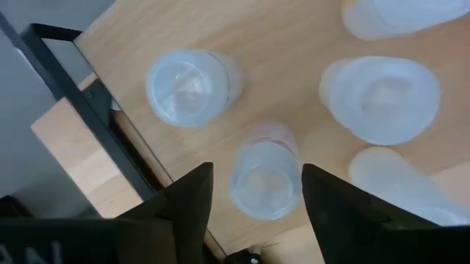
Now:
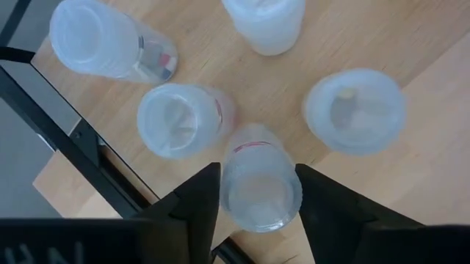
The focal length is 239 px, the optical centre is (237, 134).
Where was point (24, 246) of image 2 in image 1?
on the gripper
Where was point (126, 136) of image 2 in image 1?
[168, 144]
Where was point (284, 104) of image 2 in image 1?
[333, 158]
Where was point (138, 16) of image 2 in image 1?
[209, 31]
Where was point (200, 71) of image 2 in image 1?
[260, 105]
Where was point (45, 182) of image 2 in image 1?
[46, 128]
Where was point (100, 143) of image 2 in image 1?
[114, 107]
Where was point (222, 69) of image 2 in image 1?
[284, 110]
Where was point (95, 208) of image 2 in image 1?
[96, 166]
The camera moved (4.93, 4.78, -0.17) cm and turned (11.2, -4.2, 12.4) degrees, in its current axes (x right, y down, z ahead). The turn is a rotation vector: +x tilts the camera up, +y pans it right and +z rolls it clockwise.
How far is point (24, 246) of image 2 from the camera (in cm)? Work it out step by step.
Match in image 1: it moves with the camera, so can't triangulate
Estimated depth: about 3.5 cm
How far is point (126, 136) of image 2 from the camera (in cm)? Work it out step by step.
Match in image 1: (168, 144)
Lens distortion: small
Corrected for the turn = (168, 144) rotated by (-11.2, 4.2, -12.4) degrees = (193, 204)
Parallax in y = 204 - 136 = 68 px
Pixels from centre = 204 - 134 = 70 px
Depth = (focal length * move down - pixels from centre * move ahead) / parallax = (239 * 4.78 - 70 * (-0.17)) / 68 = (1142.42 - (-11.9)) / 68 = 1154.32 / 68 = 17.0 cm
